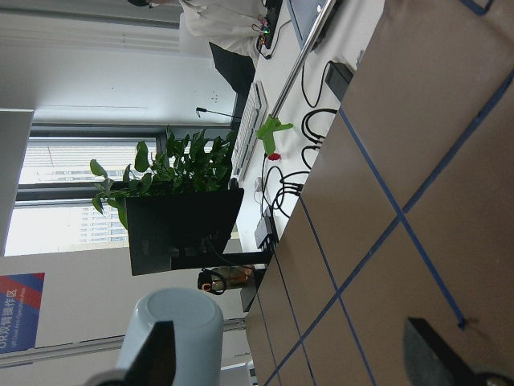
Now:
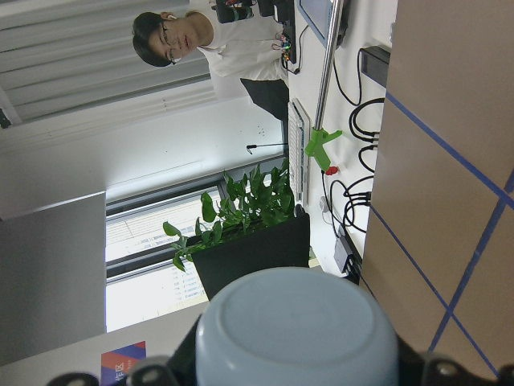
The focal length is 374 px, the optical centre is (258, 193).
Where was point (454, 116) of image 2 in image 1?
[384, 144]
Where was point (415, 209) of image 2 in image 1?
[335, 208]
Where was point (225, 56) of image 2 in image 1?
[203, 17]
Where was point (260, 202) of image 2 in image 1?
[196, 166]
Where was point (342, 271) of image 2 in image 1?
[258, 247]
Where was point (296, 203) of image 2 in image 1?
[233, 176]
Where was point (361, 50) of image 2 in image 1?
[329, 62]
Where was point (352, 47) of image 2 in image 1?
[323, 56]
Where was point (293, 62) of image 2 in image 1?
[267, 47]
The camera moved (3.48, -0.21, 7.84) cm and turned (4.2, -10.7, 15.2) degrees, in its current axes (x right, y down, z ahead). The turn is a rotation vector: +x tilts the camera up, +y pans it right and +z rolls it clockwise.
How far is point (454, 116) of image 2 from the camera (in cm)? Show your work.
Match in image 1: (384, 144)
Lens distortion: small
With the camera's turn undone = (384, 144) rotated by (-4.2, 10.7, -15.2) degrees = (450, 125)
Shift in y = 125 - 116 = 9 px, too small to triangulate
Estimated depth ≈ 43.3 cm
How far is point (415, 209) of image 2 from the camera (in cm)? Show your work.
Match in image 1: (335, 208)
Lens distortion: small
With the camera's turn undone = (335, 208) rotated by (-4.2, 10.7, -15.2) degrees = (416, 205)
Shift in y = 205 - 209 = -4 px, too small to triangulate
Estimated depth ≈ 57.1 cm
